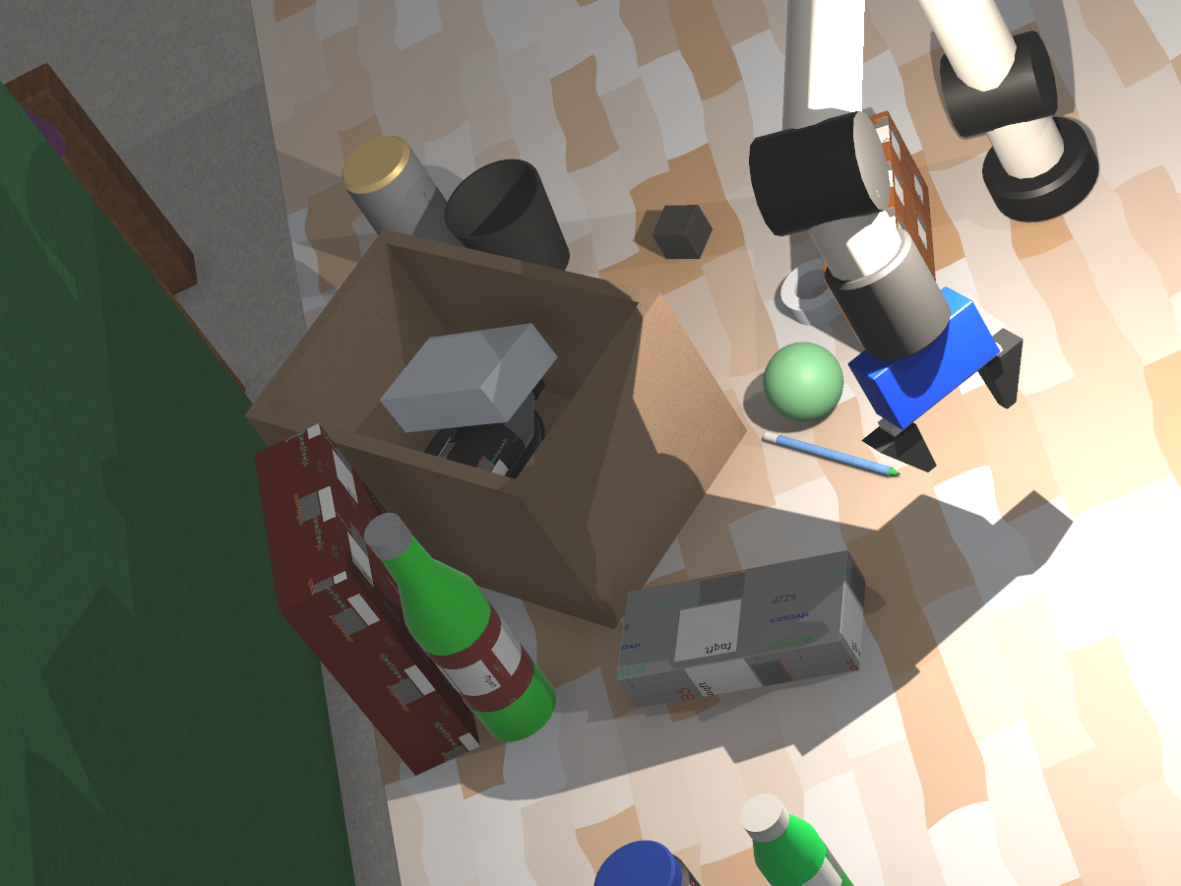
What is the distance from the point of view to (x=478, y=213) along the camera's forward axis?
2.867 meters

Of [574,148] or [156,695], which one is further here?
[156,695]

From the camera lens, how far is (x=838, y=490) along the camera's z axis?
2.563 metres

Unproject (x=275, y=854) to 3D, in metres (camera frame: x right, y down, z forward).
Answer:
(-0.315, 0.411, 3.344)

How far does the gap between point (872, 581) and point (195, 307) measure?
1.957 m

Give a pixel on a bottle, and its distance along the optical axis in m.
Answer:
(788, 847), 2.213 m

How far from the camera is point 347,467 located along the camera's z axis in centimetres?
255.2

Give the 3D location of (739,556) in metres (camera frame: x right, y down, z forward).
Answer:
(0.114, 0.087, 2.563)

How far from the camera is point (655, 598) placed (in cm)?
251.9

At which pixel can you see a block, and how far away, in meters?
(682, 231), 2.777 meters

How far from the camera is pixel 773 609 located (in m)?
2.461

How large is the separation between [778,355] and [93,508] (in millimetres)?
948

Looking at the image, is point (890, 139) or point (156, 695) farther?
point (156, 695)

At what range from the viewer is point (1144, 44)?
2.729m

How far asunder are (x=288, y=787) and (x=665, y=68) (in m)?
0.935

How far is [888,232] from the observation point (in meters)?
2.201

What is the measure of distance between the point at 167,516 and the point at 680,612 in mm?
1118

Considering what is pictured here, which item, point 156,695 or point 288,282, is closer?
point 156,695

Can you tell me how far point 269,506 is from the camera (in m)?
2.491
